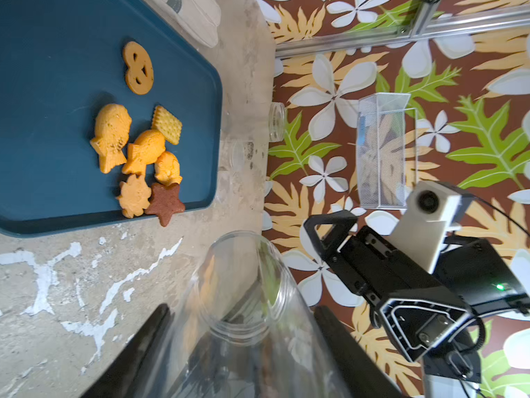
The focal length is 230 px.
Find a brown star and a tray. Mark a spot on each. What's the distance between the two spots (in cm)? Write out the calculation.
Brown star: pixel (166, 205), depth ≈ 28.8 cm
Tray: pixel (51, 35), depth ≈ 18.3 cm
Difference in the image plane ≈ 14.5 cm
Depth difference = 28.8 - 18.3 = 10.5 cm
Total distance = sqrt(difference in the image plane^2 + depth difference^2) = sqrt(14.5^2 + 10.5^2) = 17.9 cm
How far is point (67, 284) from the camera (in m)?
0.214
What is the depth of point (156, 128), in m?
0.284
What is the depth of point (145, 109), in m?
0.275
